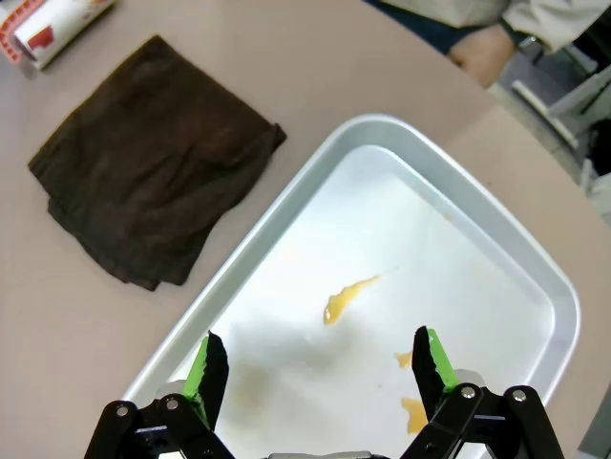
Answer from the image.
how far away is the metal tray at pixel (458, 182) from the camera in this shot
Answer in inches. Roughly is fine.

11 inches.

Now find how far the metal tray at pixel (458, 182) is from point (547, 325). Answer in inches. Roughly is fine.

7 inches.

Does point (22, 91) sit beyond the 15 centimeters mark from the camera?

Yes.

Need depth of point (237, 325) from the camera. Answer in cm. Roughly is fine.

24 centimeters.

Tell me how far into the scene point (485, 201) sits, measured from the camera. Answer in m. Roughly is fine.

0.27 meters.

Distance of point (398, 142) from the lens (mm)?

268 millimeters.

